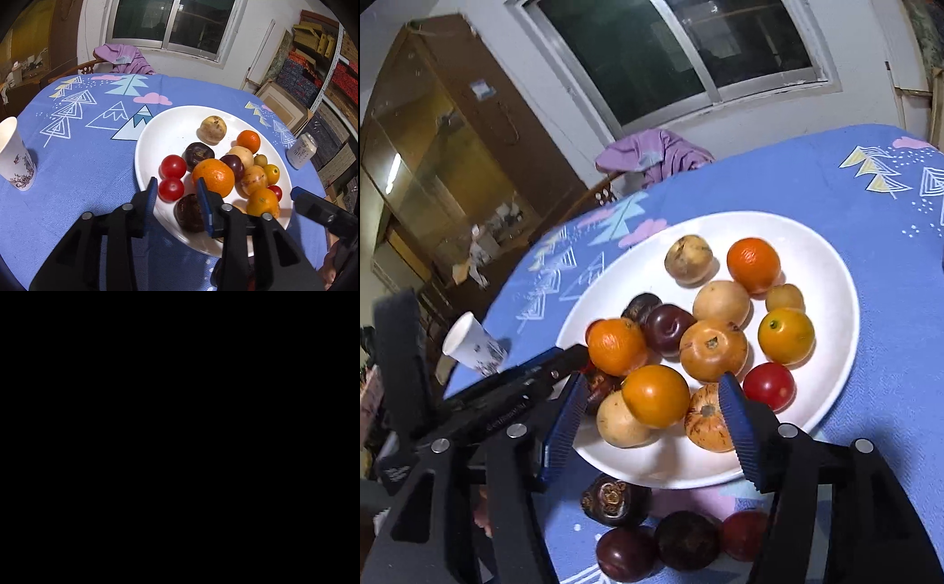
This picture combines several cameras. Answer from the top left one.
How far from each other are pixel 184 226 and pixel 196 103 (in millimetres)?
285

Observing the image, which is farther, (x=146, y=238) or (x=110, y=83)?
(x=110, y=83)

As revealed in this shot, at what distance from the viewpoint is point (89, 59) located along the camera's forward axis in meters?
0.85

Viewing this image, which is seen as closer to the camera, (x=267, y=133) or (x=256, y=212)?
(x=256, y=212)

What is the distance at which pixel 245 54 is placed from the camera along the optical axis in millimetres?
1009

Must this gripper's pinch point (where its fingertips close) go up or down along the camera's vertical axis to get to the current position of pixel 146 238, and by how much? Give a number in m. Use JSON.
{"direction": "down", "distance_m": 0.060}

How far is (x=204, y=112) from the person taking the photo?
0.833 feet

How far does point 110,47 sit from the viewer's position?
670 millimetres

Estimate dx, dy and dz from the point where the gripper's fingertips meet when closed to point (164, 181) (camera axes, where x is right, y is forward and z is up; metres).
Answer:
(-0.013, 0.006, 0.000)

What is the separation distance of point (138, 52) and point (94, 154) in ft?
2.82

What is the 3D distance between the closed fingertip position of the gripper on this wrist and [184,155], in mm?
57

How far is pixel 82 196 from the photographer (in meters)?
0.13

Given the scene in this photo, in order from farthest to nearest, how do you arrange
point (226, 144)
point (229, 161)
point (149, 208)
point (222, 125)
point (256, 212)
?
point (226, 144), point (222, 125), point (229, 161), point (256, 212), point (149, 208)

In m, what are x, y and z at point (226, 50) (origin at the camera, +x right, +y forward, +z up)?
(0.483, 1.027, 0.945)

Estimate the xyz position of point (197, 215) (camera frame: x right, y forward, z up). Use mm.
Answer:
(19, 116, -63)

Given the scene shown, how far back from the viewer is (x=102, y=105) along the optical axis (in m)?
0.25

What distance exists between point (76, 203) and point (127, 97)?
0.24 meters

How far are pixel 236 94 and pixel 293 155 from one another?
0.31 meters

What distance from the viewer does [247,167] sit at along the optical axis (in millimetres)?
178

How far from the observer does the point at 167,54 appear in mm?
1004

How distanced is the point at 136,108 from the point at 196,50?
3.972 ft

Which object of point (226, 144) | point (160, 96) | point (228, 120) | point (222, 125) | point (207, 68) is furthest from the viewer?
point (207, 68)

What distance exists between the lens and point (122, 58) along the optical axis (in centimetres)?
70.7

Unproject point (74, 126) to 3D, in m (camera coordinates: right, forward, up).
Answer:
(-0.182, 0.193, 0.037)

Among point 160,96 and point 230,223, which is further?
point 160,96

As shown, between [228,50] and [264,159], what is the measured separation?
1292 millimetres

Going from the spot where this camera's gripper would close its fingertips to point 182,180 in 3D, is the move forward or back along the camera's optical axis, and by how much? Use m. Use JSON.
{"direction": "forward", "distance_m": 0.039}
